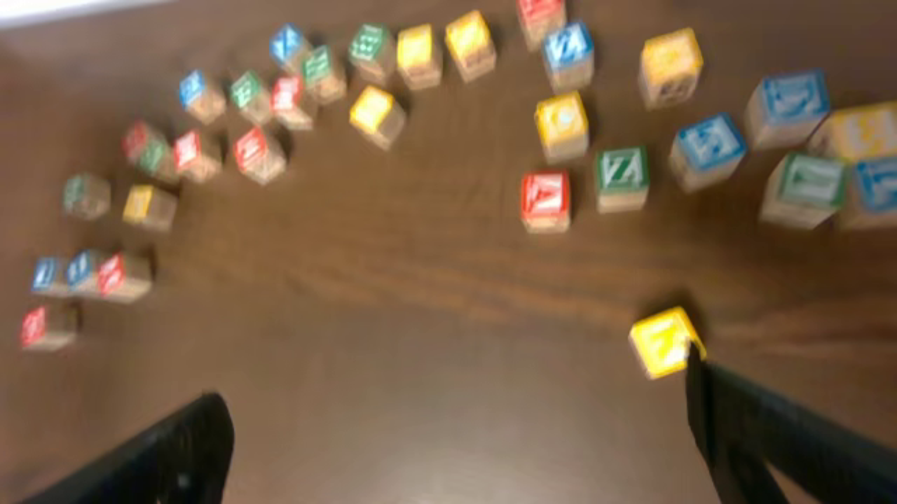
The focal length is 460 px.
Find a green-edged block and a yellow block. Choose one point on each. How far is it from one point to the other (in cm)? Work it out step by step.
Green-edged block: pixel (621, 177), depth ≈ 29.0 cm
Yellow block: pixel (662, 335), depth ≈ 25.8 cm
Gap in the image plane ≈ 9.6 cm
Depth gap = 29.0 - 25.8 = 3.2 cm
Total distance = sqrt(gap in the image plane^2 + depth gap^2) = sqrt(9.6^2 + 3.2^2) = 10.1 cm
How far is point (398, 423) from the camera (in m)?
0.324
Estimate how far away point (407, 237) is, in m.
0.362
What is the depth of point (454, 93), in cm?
38.5
